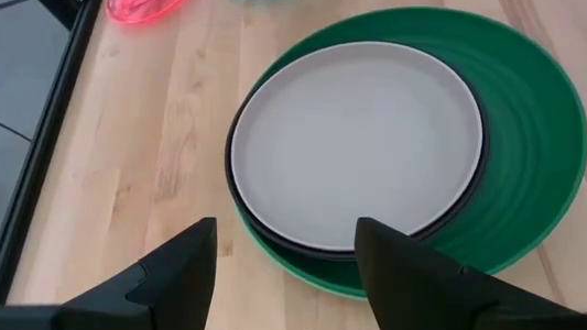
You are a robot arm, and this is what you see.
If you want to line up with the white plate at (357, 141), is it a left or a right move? right
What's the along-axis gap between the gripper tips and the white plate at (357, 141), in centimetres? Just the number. 19
